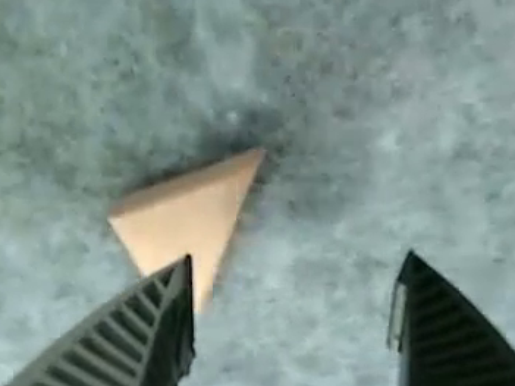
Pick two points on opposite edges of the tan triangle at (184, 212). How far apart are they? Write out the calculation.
Actual span ~ 2.4 cm
Edge pixels: (132, 192), (233, 231)
Span in the image = sqrt((233 - 132)**2 + (231 - 192)**2) = 108 px
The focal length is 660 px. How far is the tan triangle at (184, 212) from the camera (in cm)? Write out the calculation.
Distance from the camera = focal length * actual span / span in the image = 660 * 2.4 / 108 = 14.7 cm
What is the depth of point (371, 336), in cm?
16.2
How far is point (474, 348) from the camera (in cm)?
9.6
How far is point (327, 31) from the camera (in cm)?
13.3
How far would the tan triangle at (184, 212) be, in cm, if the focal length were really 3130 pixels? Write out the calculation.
Distance from the camera = focal length * actual span / span in the image = 3130 * 2.4 / 108 = 69.6 cm
